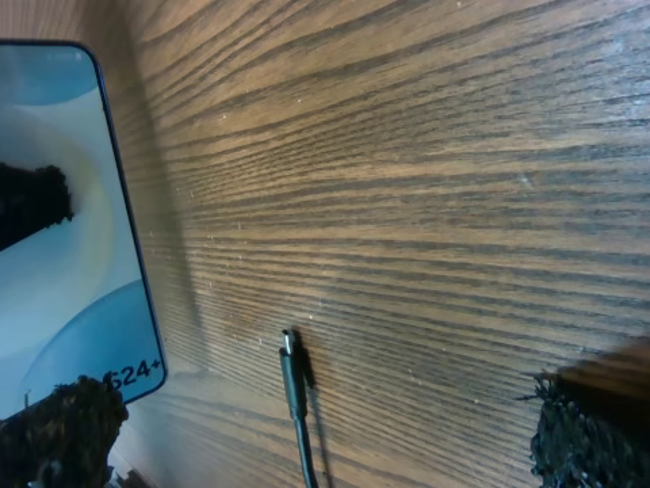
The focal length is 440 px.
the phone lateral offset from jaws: 11.8 cm to the left
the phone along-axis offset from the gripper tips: 7.4 cm
